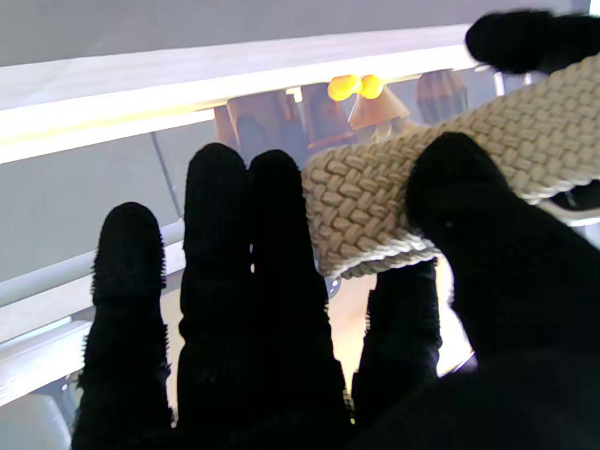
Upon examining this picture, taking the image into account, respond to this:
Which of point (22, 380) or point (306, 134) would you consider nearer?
point (22, 380)

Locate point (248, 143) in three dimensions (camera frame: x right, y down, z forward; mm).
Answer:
(-55, -86, 380)

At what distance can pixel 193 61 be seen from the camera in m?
0.346

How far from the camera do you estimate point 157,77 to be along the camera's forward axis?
0.328 meters

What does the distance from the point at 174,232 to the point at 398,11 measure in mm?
431

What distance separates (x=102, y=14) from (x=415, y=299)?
0.344 metres

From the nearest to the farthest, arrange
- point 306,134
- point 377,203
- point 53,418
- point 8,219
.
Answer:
point 377,203 → point 8,219 → point 53,418 → point 306,134

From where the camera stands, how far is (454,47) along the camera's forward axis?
0.579 m

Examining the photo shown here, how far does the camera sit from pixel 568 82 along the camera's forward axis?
10.1cm

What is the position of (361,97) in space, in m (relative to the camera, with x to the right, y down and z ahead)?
(0.079, -0.165, 0.469)

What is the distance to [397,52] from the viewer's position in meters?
0.505

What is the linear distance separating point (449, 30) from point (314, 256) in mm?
610

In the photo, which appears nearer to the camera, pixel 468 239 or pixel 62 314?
pixel 468 239

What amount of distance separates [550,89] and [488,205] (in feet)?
0.187

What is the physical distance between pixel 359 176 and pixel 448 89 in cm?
55.9

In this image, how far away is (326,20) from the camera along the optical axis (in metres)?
0.436

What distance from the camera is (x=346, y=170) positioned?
9.6 cm

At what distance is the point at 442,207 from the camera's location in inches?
2.98

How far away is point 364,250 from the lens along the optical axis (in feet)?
0.315

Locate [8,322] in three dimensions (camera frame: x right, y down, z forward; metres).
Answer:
(-0.229, 0.077, 0.272)

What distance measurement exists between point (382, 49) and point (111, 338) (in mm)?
499

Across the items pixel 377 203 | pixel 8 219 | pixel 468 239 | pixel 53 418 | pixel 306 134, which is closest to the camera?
pixel 468 239

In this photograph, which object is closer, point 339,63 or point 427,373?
point 427,373
